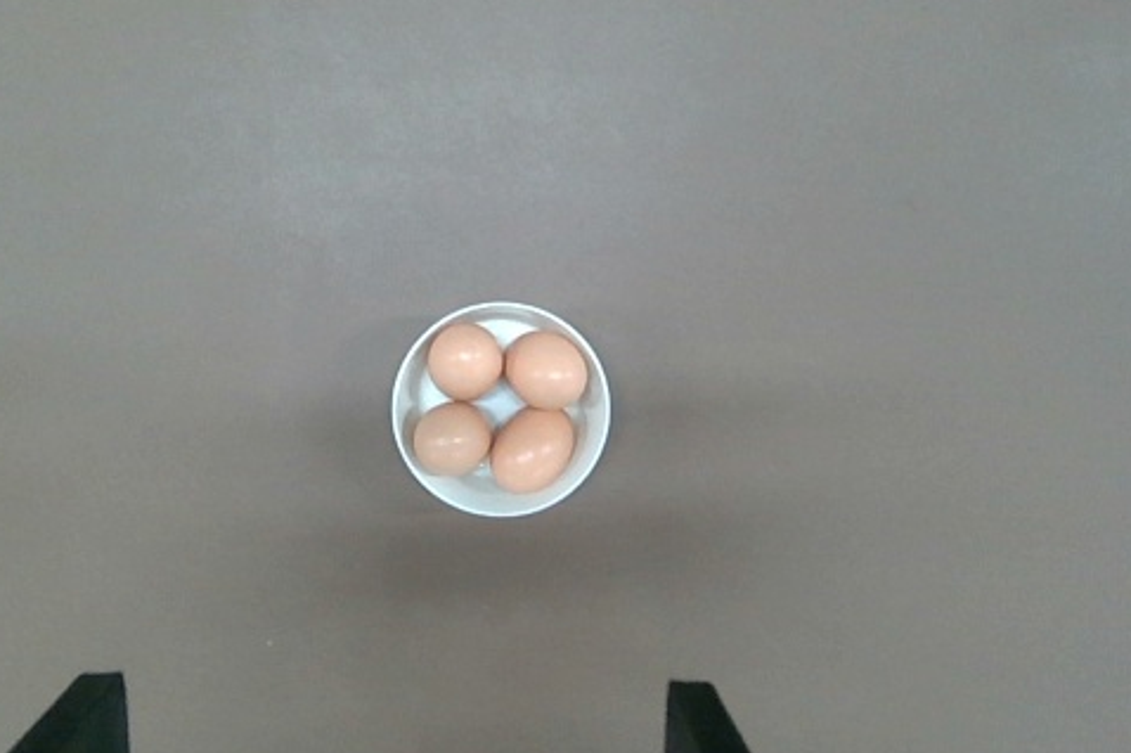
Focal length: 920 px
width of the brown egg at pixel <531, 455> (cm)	4
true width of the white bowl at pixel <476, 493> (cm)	12
